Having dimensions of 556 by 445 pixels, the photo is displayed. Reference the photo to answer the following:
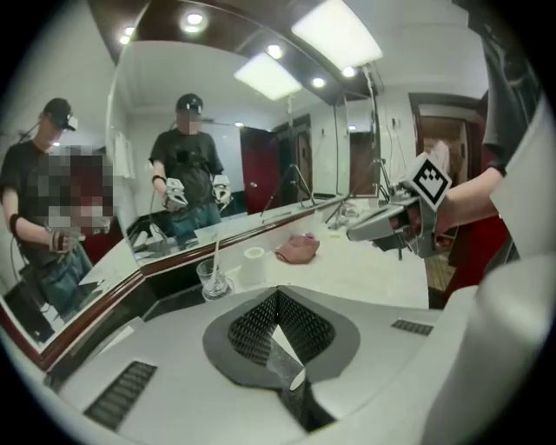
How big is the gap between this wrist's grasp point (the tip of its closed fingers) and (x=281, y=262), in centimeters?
41.3

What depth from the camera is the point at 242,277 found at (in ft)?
1.356

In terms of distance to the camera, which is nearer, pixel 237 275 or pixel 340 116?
pixel 237 275

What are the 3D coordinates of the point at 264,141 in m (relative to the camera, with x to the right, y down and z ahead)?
(-0.152, -1.243, 1.879)

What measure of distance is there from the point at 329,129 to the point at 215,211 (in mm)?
1586

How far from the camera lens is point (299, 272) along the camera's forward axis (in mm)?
444

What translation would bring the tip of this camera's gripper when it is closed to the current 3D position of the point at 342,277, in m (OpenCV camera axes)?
(0.224, 0.143, 0.283)

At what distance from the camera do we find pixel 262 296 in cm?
8.8

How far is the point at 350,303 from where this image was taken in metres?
0.064

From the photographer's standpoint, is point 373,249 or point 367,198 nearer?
point 373,249

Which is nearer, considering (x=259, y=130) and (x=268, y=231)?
(x=268, y=231)

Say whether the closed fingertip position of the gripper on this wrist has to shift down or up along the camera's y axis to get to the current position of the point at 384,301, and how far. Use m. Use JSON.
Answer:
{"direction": "down", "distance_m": 0.179}

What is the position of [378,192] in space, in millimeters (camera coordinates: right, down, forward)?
(1086, -287, 1142)

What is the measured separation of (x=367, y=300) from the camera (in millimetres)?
291

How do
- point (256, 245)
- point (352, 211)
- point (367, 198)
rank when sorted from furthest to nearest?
point (367, 198), point (352, 211), point (256, 245)

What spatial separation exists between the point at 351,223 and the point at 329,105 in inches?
57.91

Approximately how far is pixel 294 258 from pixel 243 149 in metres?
1.744

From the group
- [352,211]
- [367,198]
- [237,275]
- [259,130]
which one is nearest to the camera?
[237,275]

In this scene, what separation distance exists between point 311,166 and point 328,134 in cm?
47.0

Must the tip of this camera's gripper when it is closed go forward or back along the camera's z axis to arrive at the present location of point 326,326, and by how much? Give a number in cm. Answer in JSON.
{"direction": "back", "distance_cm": 5.7}

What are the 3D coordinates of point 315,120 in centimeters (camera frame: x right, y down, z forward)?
(54.0, -129.7, 141.9)

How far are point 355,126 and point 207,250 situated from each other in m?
1.653

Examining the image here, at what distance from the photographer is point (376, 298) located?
0.288 metres

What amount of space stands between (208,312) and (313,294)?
6.9 centimetres

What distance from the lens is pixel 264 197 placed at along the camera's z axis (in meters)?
2.061

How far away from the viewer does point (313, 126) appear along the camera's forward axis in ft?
4.845

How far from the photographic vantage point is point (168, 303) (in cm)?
29.7
